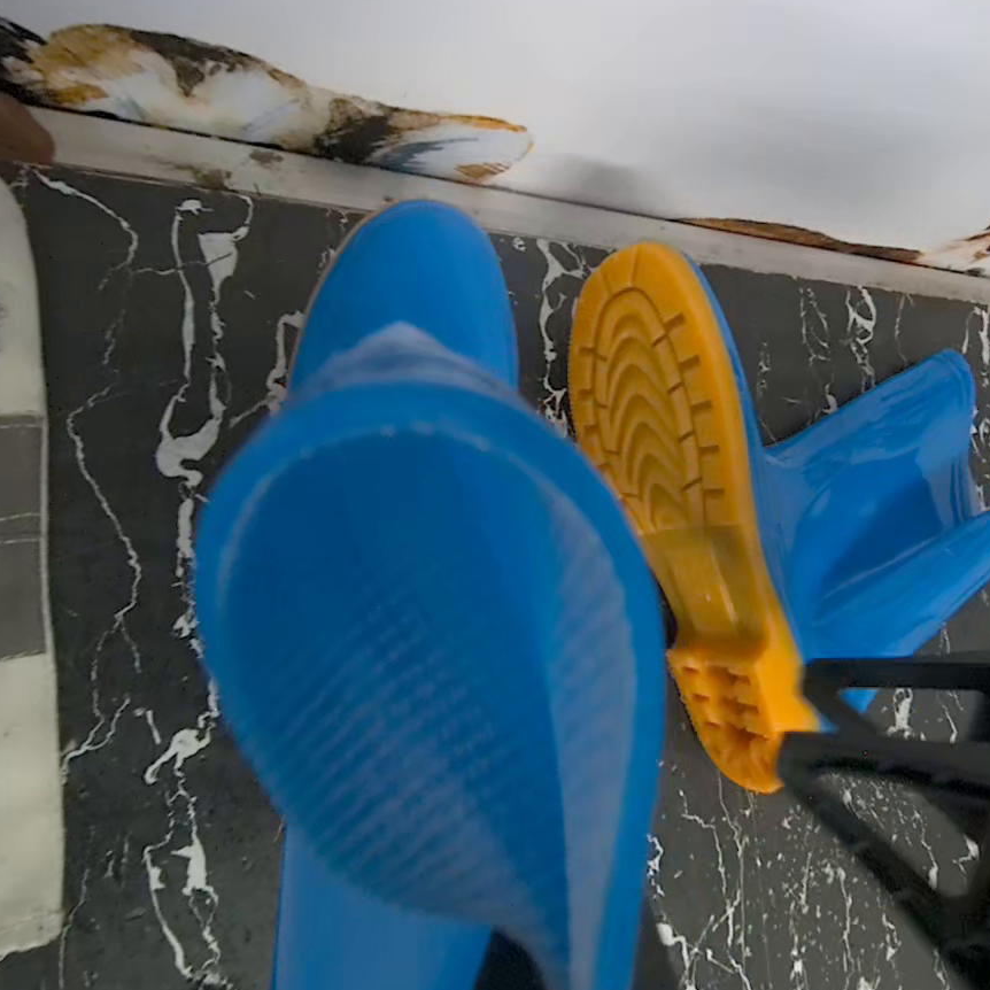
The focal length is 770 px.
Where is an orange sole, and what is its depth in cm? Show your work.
Position in the image: (657, 419)
Edge pixels: (620, 251), (745, 787)
Span in the image = √((745 - 620)² + (787 - 251)²) = 550 px
True span ≈ 23.5 cm
Depth = focal length × true span / span in the image = 770 × 23.5 / 550 = 32.9 cm
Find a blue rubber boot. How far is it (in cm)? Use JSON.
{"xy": [819, 543], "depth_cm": 40.6}
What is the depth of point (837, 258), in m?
0.495
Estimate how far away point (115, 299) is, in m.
0.282
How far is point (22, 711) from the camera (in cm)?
24.7
